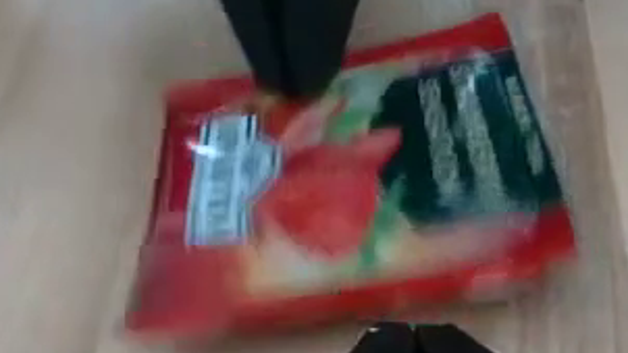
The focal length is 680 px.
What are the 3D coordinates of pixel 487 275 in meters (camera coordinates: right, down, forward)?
(0.027, 0.015, 0.104)

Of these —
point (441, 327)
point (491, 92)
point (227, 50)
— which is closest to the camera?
point (441, 327)

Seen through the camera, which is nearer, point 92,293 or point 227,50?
point 92,293

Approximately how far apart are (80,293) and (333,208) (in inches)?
2.09

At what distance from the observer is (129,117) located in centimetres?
15.5

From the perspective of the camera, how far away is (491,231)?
0.11 metres

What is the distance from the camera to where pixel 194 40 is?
0.16m

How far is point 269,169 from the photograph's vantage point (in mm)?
128

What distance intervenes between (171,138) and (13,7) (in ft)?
0.27

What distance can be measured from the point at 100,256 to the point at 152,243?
16mm

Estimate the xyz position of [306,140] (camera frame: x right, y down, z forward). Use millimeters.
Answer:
(-1, -7, 130)

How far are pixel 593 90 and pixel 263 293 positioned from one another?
0.238 ft

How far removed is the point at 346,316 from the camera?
11.2 cm

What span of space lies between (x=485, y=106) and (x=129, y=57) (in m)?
0.09

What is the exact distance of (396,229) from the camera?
0.11 m

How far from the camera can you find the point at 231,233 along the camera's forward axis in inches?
4.80

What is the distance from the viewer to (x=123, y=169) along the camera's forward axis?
0.15 metres

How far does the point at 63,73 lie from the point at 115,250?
0.06 metres

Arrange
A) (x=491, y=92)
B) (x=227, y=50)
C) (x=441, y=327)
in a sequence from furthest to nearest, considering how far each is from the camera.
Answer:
1. (x=227, y=50)
2. (x=491, y=92)
3. (x=441, y=327)

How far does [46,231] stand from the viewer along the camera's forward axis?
143 millimetres

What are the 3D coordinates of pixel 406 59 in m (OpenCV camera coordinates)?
(0.018, -0.023, 0.136)

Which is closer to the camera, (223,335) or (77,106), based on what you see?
(223,335)

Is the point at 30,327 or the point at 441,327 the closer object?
the point at 441,327
